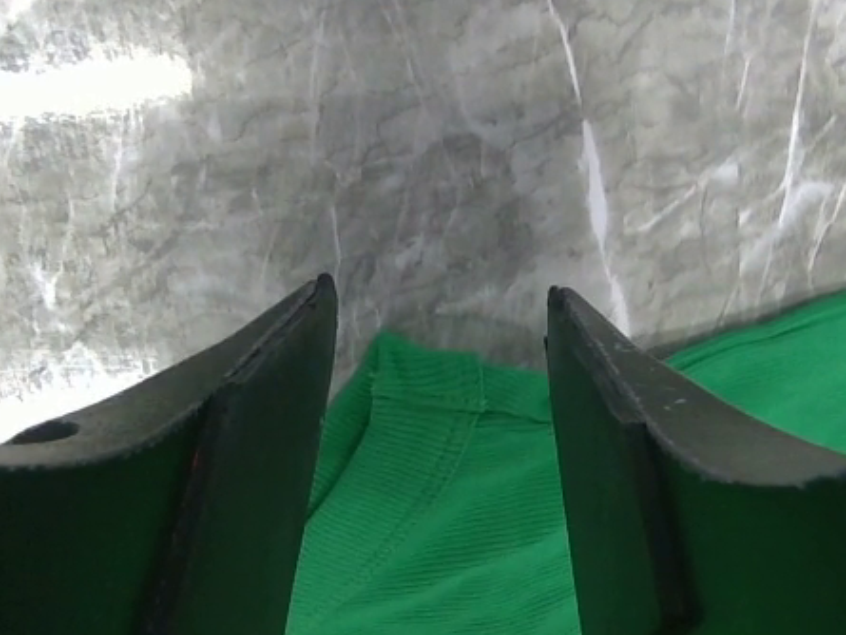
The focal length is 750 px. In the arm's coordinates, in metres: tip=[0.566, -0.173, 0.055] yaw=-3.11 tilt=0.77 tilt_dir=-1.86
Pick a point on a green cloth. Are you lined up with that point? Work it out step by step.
Green cloth: pixel (436, 550)
Where the gripper would land, going straight down: (402, 262)
Offset right in the picture ~ 0.008 m
Offset up in the picture ~ -0.075 m
Picture right, in the arm's axes = (cos(yaw), sin(yaw)) = (cos(-3.11), sin(-3.11)) = (-1.000, -0.032)
Picture up, in the arm's axes = (-sin(yaw), cos(yaw)) = (0.032, -1.000)
Move = offset right * picture right + offset up * picture up = 0.008 * (-1.000, -0.032) + (-0.075) * (0.032, -1.000) = (-0.010, 0.075) m
New position = tip + move = (0.566, -0.173) + (-0.010, 0.075) = (0.556, -0.098) m
Length of the move = sqrt((-0.010)**2 + 0.075**2) = 0.076 m
Lined up (within 0.02 m)? 0.076 >= 0.02, so no
